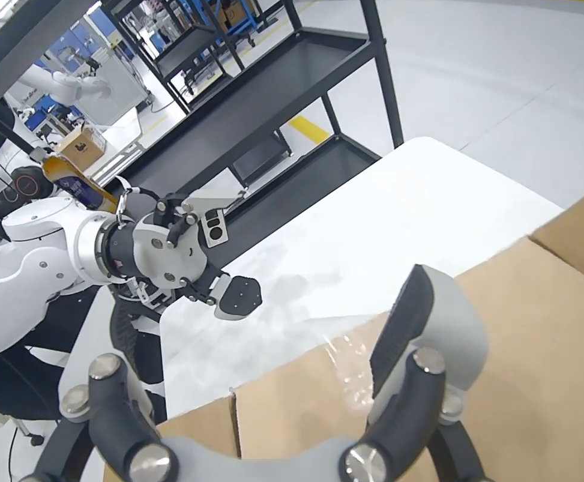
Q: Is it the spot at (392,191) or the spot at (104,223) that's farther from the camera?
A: The spot at (392,191)
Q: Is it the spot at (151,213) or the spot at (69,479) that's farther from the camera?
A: The spot at (151,213)
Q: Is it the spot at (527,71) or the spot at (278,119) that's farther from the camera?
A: The spot at (527,71)
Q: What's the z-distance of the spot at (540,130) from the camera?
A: Roughly 44 inches
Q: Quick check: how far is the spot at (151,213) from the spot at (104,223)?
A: Roughly 2 inches
